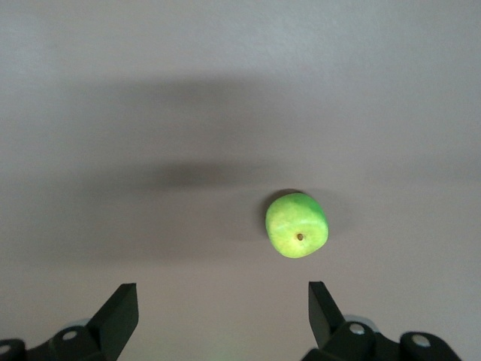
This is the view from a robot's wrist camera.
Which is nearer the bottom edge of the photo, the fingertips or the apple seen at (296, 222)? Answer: The fingertips.
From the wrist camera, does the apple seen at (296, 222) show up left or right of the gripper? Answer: Right.
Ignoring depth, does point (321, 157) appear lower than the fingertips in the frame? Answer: No.
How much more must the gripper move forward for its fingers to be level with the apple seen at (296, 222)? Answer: 188 mm.
